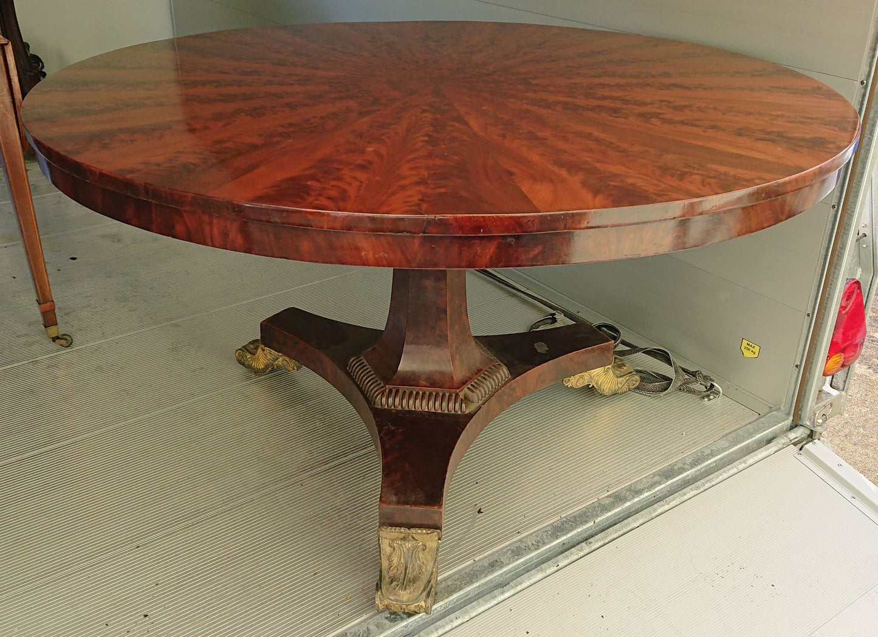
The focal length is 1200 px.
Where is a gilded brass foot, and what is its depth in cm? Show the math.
Pixel: (408, 568)
Edge pixels: (403, 611), (412, 529)
Apparent size = √((412 − 403)² + (611 − 529)²) = 82 px
True size ≈ 12.6 cm
Distance from the camera = focal length × true size / apparent size = 1200 × 12.6 / 82 = 184.4 cm
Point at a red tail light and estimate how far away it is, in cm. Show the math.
Pixel: (847, 329)
Edge pixels: (835, 372), (858, 281)
Apparent size = √((858 − 835)² + (372 − 281)²) = 94 px
True size ≈ 17.1 cm
Distance from the camera = focal length × true size / apparent size = 1200 × 17.1 / 94 = 218.3 cm
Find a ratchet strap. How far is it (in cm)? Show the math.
Pixel: (648, 375)
Edge pixels: (548, 315), (718, 396)
Apparent size = √((718 − 548)² + (396 − 315)²) = 188 px
True size ≈ 36.9 cm
Distance from the camera = focal length × true size / apparent size = 1200 × 36.9 / 188 = 235.5 cm
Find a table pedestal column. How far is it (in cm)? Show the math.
Pixel: (424, 402)
Edge pixels: (379, 607), (453, 270)
Apparent size = √((453 − 379)² + (607 − 270)²) = 345 px
True size ≈ 59.2 cm
Distance from the camera = focal length × true size / apparent size = 1200 × 59.2 / 345 = 205.9 cm
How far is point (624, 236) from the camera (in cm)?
151.0
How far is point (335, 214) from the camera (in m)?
1.467
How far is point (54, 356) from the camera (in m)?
2.433
